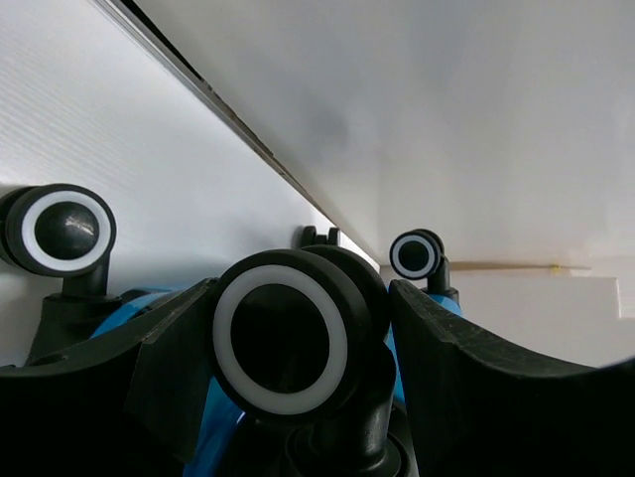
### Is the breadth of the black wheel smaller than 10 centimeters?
Yep

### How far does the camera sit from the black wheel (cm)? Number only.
11.9

